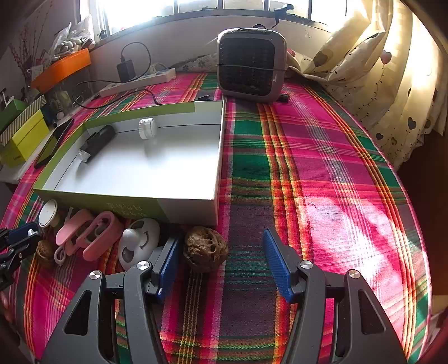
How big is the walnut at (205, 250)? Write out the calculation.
Actual size: about 3.0 cm
Edges: (190, 229), (218, 268)
Size in pixels = sqrt((218 - 190)^2 + (268 - 229)^2) = 48 px
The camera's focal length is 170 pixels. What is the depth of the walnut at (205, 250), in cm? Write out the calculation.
Distance from the camera = focal length * actual size / size in pixels = 170 * 3.0 / 48 = 10.6 cm
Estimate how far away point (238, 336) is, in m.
0.079
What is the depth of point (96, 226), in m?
0.114
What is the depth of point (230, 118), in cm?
23.2
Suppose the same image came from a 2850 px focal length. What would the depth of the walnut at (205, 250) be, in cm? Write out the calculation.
Distance from the camera = focal length * actual size / size in pixels = 2850 * 3.0 / 48 = 178.1 cm
